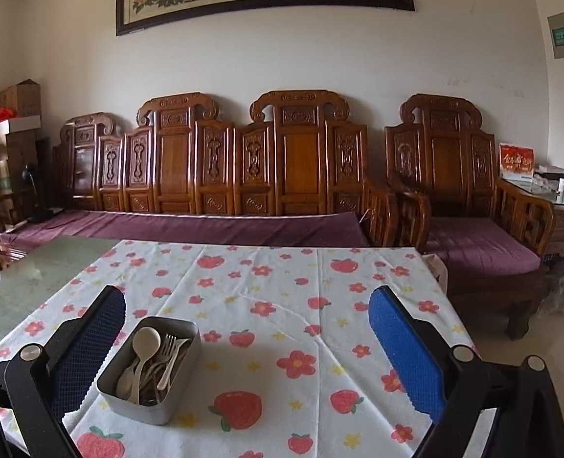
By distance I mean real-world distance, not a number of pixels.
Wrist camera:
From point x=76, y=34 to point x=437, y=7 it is 2.363 m.
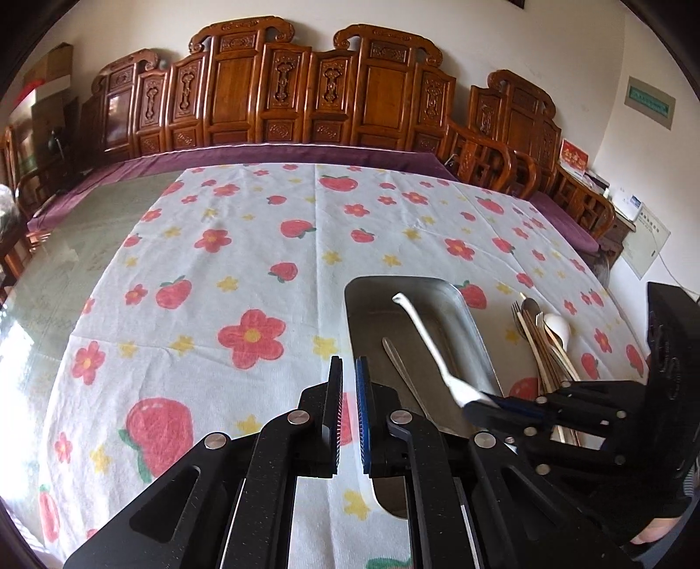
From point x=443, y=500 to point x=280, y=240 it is 0.362 m.
